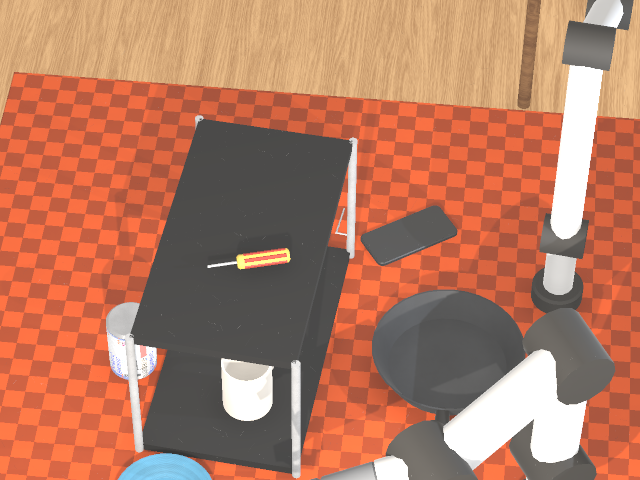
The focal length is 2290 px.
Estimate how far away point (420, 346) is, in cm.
362.4
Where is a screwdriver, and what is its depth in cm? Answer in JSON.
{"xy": [259, 259], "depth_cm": 336.0}
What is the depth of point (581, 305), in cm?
368.6
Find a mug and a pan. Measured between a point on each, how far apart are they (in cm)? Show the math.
Mug: at (246, 389), depth ≈ 345.3 cm
Pan: at (445, 349), depth ≈ 362.0 cm
Difference in the image plane ≈ 31.3 cm
Depth difference = 362.0 − 345.3 = 16.7 cm
Straight-line distance = √(difference in the image plane² + depth difference²) = √(31.3² + 16.7²) = 35.5 cm
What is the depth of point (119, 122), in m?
3.95
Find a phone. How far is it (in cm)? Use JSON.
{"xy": [408, 235], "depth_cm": 377.0}
